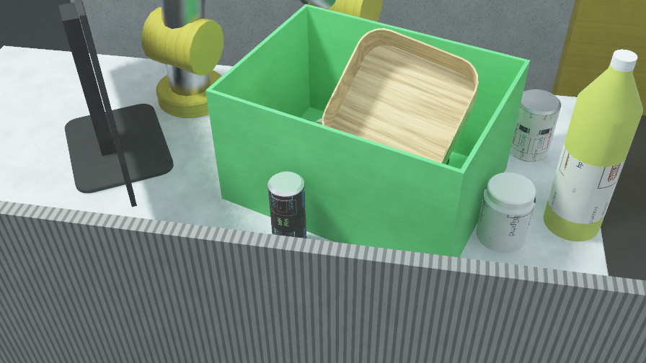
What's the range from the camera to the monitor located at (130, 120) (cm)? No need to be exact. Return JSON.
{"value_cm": 131}

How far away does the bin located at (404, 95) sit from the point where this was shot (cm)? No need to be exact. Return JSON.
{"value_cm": 105}

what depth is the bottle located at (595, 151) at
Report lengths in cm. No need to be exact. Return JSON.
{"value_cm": 97}

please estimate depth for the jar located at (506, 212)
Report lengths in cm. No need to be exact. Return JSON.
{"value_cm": 101}

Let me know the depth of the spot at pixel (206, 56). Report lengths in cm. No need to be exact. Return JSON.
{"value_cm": 128}

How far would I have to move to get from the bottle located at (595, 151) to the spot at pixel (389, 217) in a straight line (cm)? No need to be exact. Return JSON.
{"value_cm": 30}

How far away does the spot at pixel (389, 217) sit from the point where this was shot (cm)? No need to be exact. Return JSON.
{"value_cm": 99}

